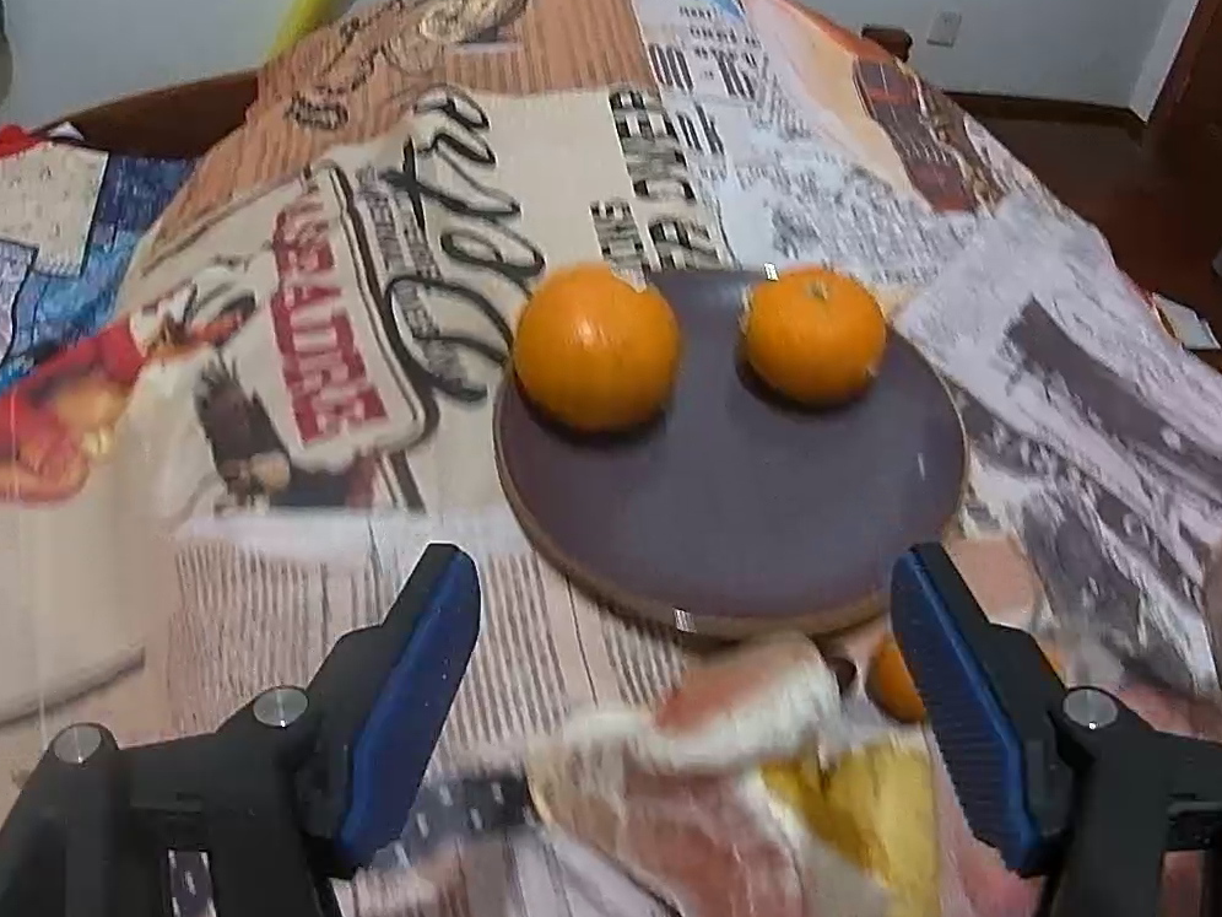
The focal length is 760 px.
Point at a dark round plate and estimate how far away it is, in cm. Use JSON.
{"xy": [737, 516], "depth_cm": 28.9}
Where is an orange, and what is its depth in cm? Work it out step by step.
Pixel: (595, 355)
Endpoints: (522, 313), (671, 388)
Size in the image = sqrt((671 - 522)^2 + (388 - 313)^2) = 167 px
True size ≈ 6.5 cm
Depth = focal length * true size / size in the image = 760 * 6.5 / 167 = 29.6 cm
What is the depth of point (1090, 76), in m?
1.963
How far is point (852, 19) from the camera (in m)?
1.621
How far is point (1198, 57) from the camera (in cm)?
173.7
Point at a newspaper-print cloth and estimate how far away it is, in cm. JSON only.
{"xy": [227, 483], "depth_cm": 25.0}
